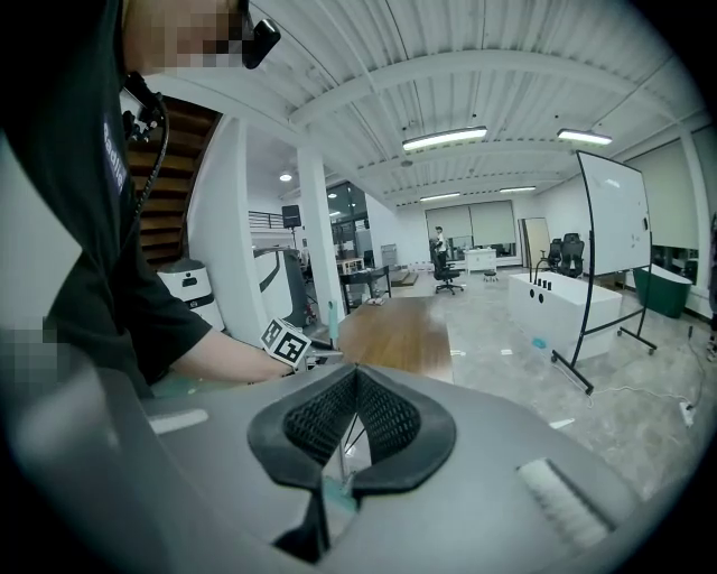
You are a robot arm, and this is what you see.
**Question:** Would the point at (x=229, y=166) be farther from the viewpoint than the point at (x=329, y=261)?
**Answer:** no

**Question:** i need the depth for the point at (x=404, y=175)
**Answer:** 3.62m

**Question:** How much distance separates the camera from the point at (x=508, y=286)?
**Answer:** 3.23m

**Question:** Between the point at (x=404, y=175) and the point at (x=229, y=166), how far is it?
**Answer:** 3.66m

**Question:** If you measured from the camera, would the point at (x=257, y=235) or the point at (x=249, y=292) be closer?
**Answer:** the point at (x=249, y=292)

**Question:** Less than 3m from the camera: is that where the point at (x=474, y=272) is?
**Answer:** no

